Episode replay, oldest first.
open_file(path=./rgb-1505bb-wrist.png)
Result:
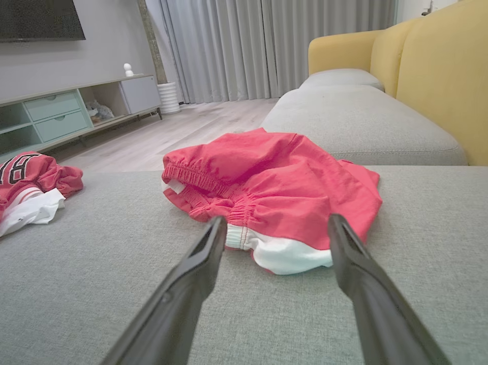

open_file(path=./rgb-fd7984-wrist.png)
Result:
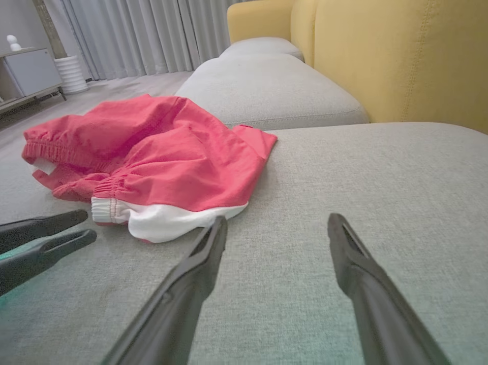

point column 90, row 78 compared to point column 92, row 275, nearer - Point column 92, row 275
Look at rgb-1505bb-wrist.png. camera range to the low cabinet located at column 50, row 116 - 2.00 m
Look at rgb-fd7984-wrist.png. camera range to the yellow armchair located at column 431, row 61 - 0.46 m
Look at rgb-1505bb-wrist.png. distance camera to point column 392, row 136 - 0.58 m
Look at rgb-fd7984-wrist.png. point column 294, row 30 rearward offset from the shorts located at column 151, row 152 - 1.88 m
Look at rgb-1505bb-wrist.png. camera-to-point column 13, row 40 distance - 2.01 m
